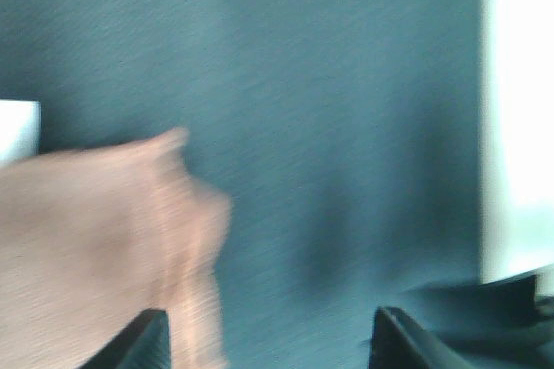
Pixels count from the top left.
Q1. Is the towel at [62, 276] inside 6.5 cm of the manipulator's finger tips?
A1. no

